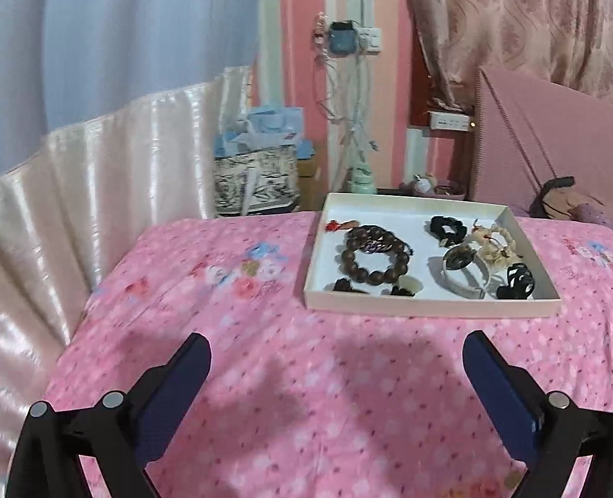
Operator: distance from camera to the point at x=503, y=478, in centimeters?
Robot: The estimated depth of the point at x=503, y=478 from the camera is 16.9 centimeters.
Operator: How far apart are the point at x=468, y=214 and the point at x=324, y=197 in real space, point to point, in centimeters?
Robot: A string stretched from the point at x=468, y=214 to the point at x=324, y=197 would measure 77.7 centimeters.
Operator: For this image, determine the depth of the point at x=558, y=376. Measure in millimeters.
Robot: The point at x=558, y=376 lies at roughly 236 millimeters from the camera.
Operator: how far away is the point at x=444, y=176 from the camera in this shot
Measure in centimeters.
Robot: In camera coordinates, the point at x=444, y=176 has a depth of 111.5 centimeters.
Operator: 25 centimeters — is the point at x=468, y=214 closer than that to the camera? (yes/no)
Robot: No
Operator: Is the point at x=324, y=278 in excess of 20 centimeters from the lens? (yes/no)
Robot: Yes
